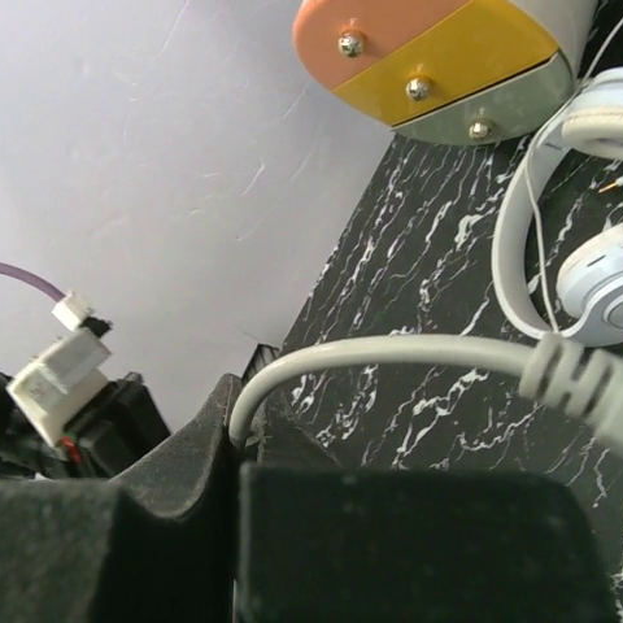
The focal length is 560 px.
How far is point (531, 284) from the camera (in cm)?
49.2
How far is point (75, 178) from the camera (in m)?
0.79
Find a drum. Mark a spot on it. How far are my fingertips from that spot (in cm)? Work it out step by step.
Where the fingertips would meet: at (248, 384), depth ~ 14.9 cm
Drum: at (461, 59), depth ~ 44.7 cm
Forward = object depth - fingertip depth = 44.7 - 14.9 = 29.8 cm
Right of the fingertips ~ 15.4 cm
Down from the fingertips ~ -22.4 cm
Distance = sqrt(forward**2 + right**2 + down**2) = sqrt(29.8**2 + 15.4**2 + (-22.4)**2) = 40.3 cm
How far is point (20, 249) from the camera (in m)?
0.83
